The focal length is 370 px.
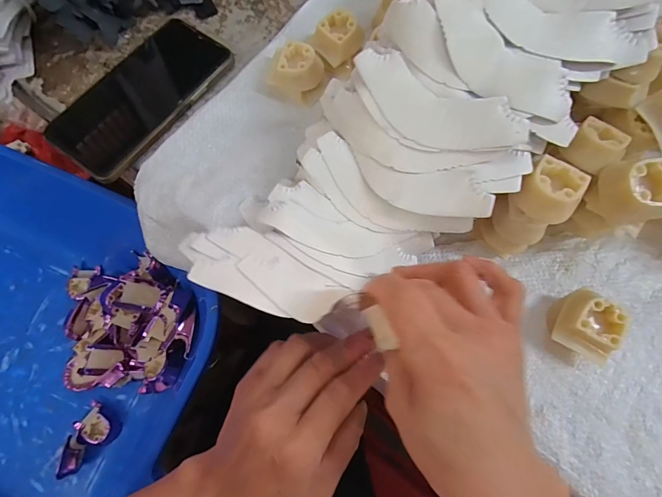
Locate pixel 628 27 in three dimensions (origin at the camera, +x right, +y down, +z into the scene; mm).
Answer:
(188, -140, 235)

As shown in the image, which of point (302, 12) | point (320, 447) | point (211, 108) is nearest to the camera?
point (320, 447)

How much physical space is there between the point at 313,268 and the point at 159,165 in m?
0.172

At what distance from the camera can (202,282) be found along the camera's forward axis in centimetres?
21.3

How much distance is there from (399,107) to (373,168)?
0.042 metres

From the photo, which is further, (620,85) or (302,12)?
(302,12)

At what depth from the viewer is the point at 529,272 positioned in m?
0.290

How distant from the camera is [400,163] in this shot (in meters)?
0.250

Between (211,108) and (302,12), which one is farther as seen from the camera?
(302,12)

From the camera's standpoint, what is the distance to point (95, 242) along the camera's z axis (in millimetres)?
543

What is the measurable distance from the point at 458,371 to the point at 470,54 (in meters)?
0.191

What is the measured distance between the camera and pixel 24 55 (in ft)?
1.120

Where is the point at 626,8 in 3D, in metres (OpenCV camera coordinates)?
(0.181, -0.146, 0.227)

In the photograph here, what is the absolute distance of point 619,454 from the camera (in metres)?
0.252

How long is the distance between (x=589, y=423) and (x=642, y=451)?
37mm

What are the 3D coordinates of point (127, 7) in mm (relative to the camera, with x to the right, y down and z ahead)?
(-193, -228, 351)

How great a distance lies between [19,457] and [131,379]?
16.8 cm

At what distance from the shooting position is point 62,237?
0.544 m

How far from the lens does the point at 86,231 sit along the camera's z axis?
21.31 inches

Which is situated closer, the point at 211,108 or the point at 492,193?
the point at 492,193

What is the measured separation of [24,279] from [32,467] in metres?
0.254

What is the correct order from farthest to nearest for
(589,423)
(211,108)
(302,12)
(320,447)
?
(302,12)
(211,108)
(589,423)
(320,447)

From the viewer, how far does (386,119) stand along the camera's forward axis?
0.808ft
